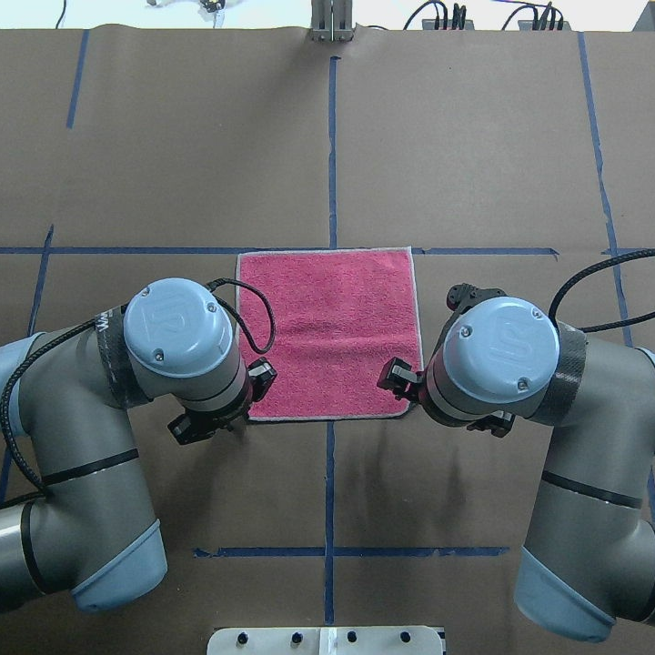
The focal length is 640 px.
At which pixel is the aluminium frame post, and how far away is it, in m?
(330, 20), 0.989 m
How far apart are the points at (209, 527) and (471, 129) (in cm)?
68.2
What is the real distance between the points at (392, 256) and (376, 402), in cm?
21.0
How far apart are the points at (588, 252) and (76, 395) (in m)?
0.704
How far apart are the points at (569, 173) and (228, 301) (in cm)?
53.4
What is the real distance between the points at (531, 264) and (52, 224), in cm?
68.1
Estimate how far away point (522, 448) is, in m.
0.798
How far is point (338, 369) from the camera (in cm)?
83.1
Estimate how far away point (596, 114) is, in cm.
98.3
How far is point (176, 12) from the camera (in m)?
1.200
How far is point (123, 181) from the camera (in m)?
0.935
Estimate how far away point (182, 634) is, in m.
0.722
